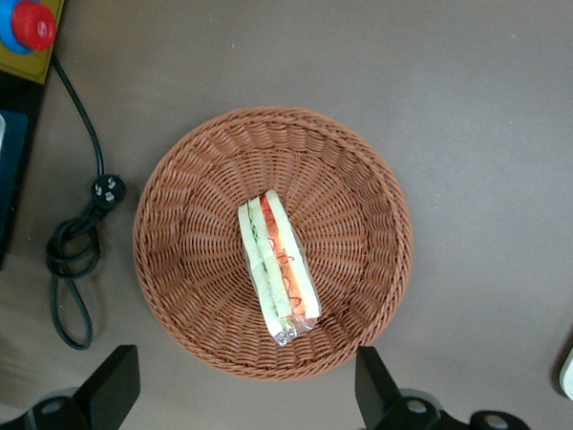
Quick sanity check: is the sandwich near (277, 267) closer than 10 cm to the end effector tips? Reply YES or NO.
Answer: NO
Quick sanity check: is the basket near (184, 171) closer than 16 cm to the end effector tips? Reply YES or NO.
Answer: NO
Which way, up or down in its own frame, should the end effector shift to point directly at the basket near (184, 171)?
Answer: up
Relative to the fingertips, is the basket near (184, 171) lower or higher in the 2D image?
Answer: higher
